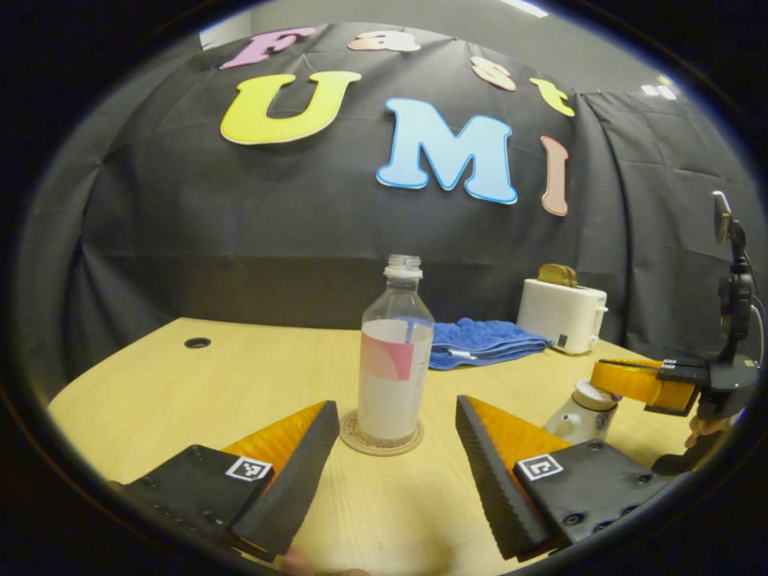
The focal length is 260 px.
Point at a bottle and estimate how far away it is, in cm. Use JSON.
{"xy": [396, 342], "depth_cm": 20.0}
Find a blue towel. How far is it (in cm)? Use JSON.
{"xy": [485, 342], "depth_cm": 49.7}
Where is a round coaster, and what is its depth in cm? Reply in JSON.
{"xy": [350, 434], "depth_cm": 23.3}
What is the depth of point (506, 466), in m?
0.069
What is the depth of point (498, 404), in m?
0.310
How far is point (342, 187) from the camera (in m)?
0.520
